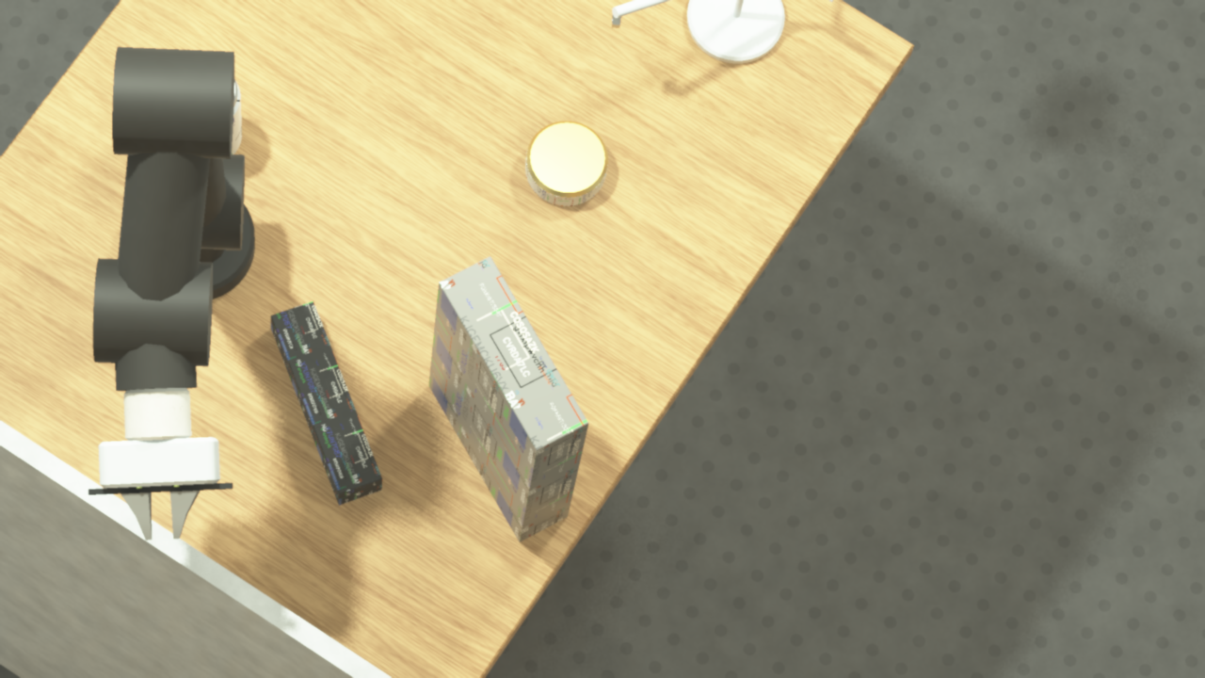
* **measured depth of pixel 377,651 (metres):** 4.0
* **straight-line distance pixel 81,208 to pixel 377,651 (metres):** 0.6
* **pixel 235,254–the box near 506,399 distance (metres):** 0.5
* **range to the box near 506,399 (metres):** 3.8
* **the can near 566,163 depth (from camera) (metres):** 4.1
* **pixel 340,466 distance to camera (metres):** 4.0
